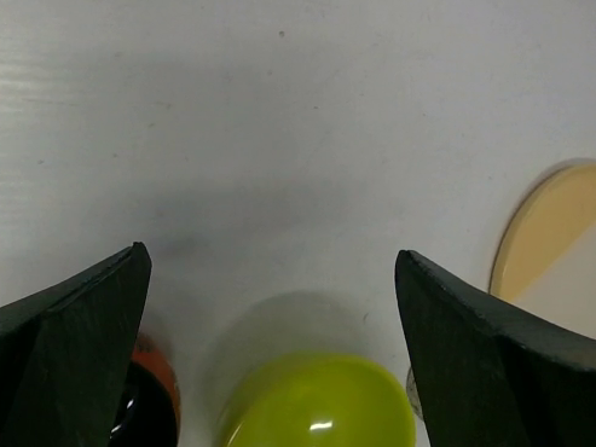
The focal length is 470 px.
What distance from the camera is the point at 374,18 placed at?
282mm

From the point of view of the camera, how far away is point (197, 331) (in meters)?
0.257

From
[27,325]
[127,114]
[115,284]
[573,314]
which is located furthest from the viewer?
[573,314]

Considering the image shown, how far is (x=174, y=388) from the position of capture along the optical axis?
0.215 meters

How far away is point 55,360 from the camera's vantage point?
0.302 ft

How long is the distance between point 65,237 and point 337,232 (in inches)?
5.91

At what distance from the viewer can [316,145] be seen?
0.275 metres

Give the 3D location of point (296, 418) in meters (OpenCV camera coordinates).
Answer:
(-0.001, 0.113, 0.278)

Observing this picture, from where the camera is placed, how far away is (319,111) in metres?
0.273

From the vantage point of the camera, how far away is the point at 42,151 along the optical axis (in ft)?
0.695

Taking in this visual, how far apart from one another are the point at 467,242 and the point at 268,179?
16.0 centimetres

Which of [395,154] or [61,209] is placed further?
[395,154]

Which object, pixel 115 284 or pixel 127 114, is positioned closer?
pixel 115 284

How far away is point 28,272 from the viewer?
0.216 meters

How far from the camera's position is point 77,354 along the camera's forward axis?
10.1 centimetres

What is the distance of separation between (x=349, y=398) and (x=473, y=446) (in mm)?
195

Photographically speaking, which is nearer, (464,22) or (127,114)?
(127,114)

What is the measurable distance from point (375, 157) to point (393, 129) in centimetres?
2.2

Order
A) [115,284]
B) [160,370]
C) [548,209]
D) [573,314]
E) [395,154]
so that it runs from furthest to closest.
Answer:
[573,314]
[548,209]
[395,154]
[160,370]
[115,284]

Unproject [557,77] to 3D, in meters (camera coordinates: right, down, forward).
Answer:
(0.202, -0.113, 0.362)

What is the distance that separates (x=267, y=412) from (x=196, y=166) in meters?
0.143

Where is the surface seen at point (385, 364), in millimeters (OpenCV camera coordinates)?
(58, 93, 319)

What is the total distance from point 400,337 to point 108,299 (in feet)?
0.795
